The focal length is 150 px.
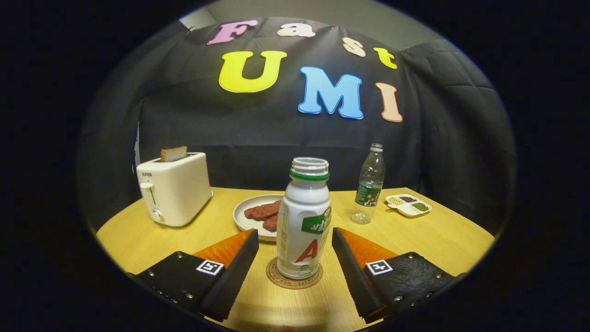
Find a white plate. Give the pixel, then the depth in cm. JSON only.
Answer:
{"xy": [241, 218], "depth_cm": 33.1}

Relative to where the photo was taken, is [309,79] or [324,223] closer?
[324,223]

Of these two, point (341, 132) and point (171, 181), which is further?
point (341, 132)

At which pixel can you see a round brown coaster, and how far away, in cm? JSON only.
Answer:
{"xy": [295, 279], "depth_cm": 16.5}

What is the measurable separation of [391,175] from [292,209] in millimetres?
853

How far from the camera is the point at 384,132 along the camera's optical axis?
709mm

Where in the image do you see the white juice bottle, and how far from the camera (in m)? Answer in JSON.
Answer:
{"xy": [304, 221], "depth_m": 0.126}

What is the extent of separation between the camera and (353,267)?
0.250ft

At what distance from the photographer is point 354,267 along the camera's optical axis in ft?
0.247

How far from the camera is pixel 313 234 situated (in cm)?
13.1

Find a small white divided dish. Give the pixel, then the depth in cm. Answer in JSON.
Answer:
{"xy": [409, 205], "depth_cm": 39.3}

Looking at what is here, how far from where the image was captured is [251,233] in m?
0.129

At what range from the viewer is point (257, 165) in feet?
1.920

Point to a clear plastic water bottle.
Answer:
[370,184]

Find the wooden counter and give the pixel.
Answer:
(138,235)

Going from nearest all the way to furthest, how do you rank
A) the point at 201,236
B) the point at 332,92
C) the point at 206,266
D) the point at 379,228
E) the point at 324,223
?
the point at 206,266 < the point at 324,223 < the point at 201,236 < the point at 379,228 < the point at 332,92

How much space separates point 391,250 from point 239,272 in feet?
0.985

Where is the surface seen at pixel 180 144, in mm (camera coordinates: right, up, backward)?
(-500, 133, -481)

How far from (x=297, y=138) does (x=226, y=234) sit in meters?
0.482

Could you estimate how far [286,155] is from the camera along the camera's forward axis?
60.7cm

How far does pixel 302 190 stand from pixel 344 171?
0.598 meters

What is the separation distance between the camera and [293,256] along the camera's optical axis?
141 mm

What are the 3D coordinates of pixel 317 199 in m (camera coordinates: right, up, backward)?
(0.016, -0.027, -0.126)
